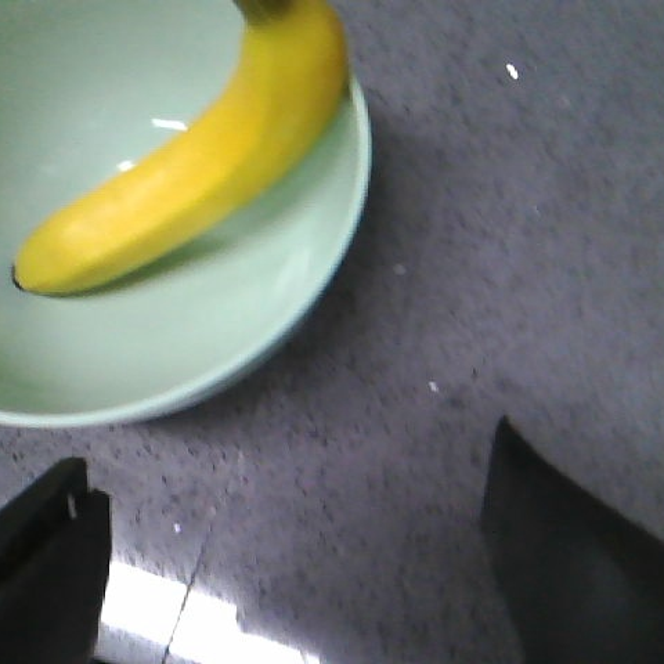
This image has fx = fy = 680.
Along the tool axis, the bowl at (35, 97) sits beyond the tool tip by 9 inches.
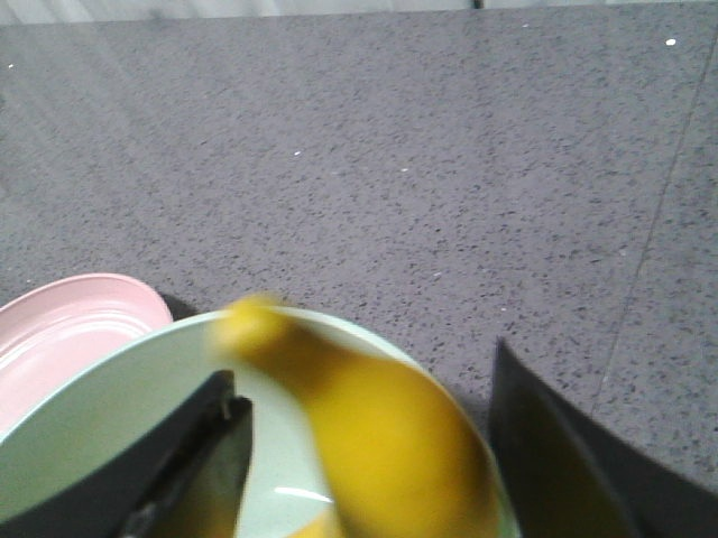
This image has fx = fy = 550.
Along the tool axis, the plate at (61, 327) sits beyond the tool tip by 9 inches.
